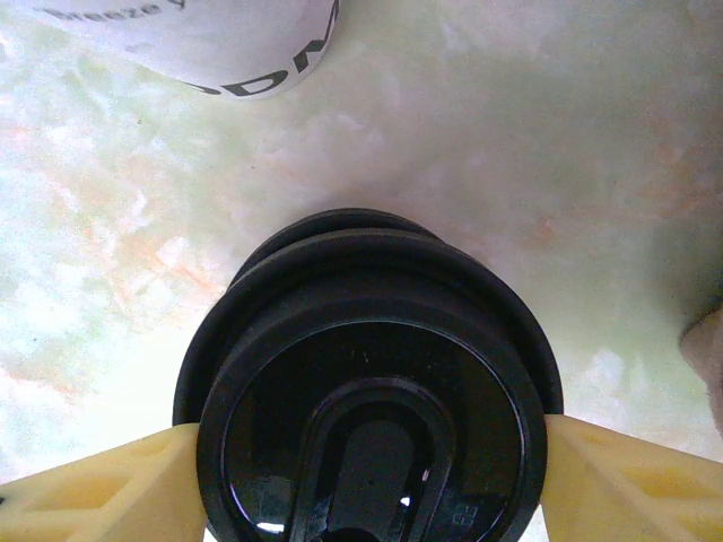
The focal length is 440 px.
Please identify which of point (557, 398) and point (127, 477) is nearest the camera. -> Point (127, 477)
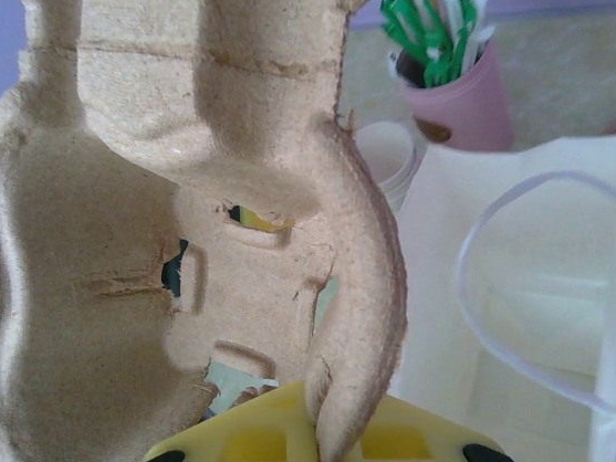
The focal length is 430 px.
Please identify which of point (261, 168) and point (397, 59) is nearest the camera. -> Point (261, 168)
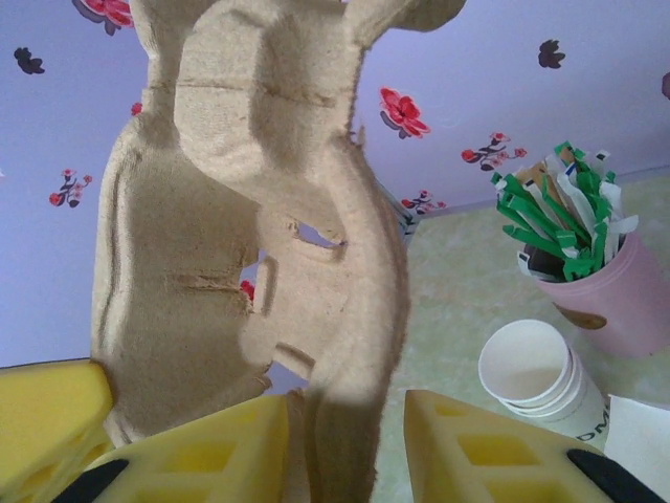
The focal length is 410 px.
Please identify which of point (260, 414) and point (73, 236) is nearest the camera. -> Point (260, 414)
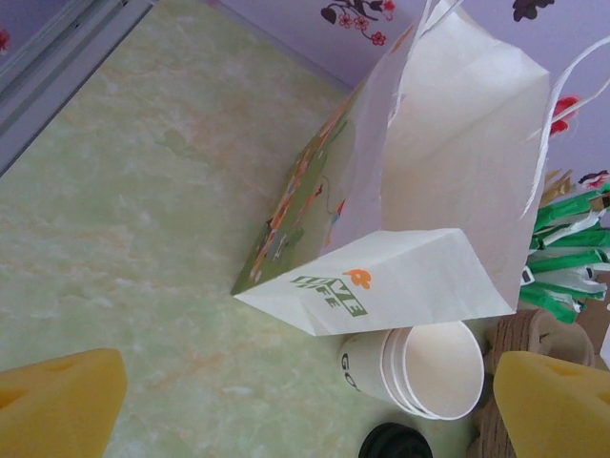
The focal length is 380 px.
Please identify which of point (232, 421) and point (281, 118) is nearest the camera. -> Point (232, 421)
